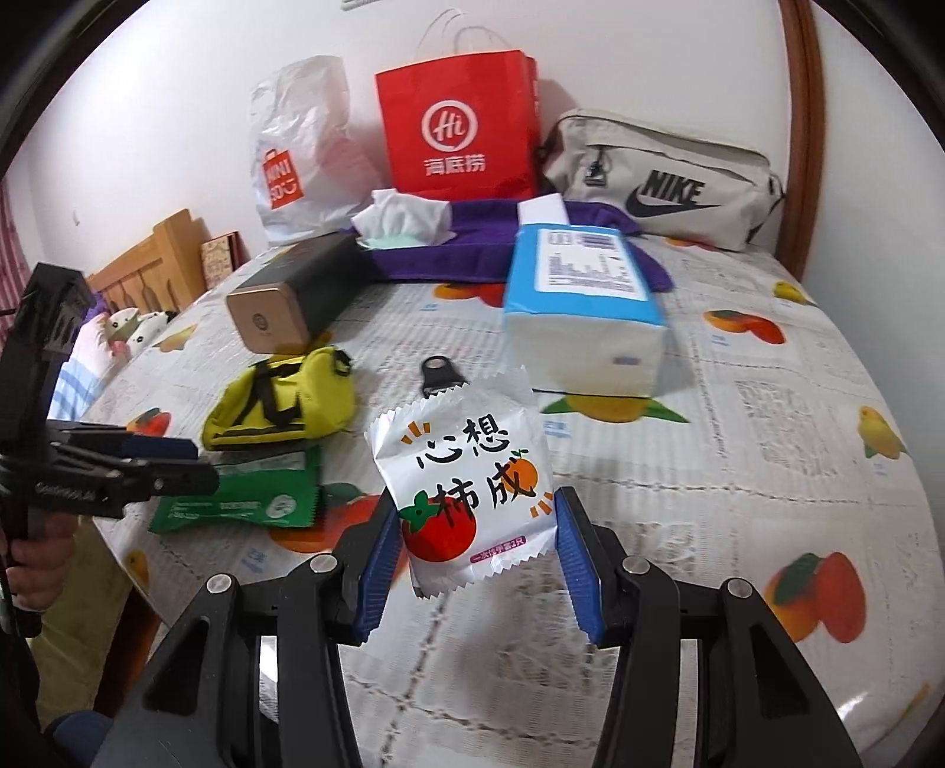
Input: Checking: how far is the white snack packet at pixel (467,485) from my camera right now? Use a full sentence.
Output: The depth of the white snack packet at pixel (467,485) is 10.8 cm.
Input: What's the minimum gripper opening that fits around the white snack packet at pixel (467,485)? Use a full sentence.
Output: Measured across, the white snack packet at pixel (467,485) comes to 5.0 cm.
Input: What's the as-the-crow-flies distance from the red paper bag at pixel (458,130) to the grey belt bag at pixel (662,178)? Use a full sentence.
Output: Measured point to point, the red paper bag at pixel (458,130) and the grey belt bag at pixel (662,178) are 29.6 cm apart.
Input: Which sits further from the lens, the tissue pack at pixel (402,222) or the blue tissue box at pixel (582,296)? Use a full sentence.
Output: Between the blue tissue box at pixel (582,296) and the tissue pack at pixel (402,222), the more distant from the lens is the tissue pack.
